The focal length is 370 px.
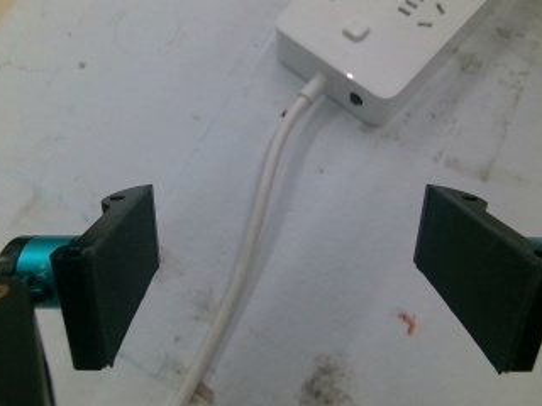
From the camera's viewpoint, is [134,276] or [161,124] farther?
[161,124]

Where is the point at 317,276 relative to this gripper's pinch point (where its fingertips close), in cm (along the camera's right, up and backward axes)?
(2.1, -3.2, -8.7)

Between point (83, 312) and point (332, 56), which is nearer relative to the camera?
point (83, 312)

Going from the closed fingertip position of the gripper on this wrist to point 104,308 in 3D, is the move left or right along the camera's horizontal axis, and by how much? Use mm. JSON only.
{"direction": "left", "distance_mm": 38}

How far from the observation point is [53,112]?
249 mm

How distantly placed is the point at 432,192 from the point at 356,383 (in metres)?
0.120

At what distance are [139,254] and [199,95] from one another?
17.2 cm

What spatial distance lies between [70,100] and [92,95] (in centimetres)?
1.7

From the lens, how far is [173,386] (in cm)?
18.9

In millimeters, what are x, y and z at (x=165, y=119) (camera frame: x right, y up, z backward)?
(-70, 55, -239)

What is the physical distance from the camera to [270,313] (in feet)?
0.645

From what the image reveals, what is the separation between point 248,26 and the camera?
0.837 feet

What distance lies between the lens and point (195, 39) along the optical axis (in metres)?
0.256

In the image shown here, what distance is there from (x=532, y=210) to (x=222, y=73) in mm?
200

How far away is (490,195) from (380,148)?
0.064 metres

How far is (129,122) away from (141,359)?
14.8cm

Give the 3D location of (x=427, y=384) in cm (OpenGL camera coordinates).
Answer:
(7.6, -8.9, -18.1)

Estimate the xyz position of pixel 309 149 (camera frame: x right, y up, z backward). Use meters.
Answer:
(0.023, 0.032, -0.223)

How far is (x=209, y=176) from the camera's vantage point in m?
0.224

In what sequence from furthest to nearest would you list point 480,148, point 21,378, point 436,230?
point 480,148, point 436,230, point 21,378

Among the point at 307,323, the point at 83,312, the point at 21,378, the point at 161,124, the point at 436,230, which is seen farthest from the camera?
the point at 161,124

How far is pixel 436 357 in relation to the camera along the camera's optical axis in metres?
0.184

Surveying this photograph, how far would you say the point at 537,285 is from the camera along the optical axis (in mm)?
70

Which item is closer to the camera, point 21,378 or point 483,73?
point 21,378

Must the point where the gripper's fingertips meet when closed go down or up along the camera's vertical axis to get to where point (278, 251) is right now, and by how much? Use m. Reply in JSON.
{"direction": "down", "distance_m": 0.019}

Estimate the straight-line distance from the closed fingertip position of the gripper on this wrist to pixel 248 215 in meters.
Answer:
0.102

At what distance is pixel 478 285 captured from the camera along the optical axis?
0.085 metres
